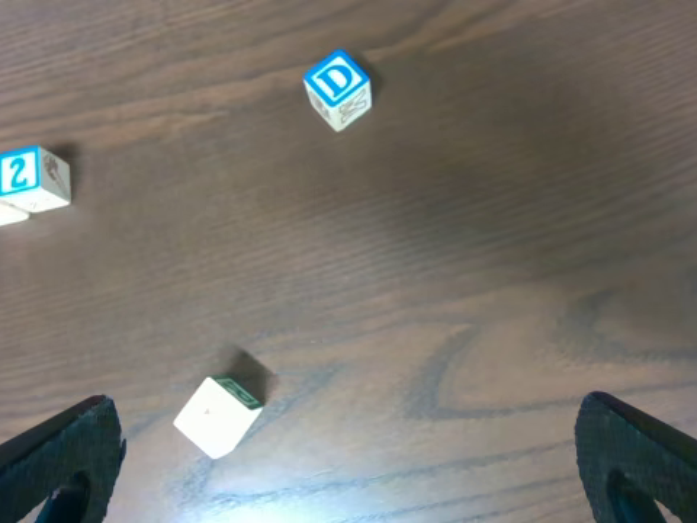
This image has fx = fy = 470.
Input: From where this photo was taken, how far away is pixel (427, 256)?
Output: 28.1 cm
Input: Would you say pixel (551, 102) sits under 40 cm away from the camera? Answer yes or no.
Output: yes
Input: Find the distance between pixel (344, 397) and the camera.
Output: 26.8 cm
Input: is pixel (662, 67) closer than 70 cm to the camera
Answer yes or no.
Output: yes
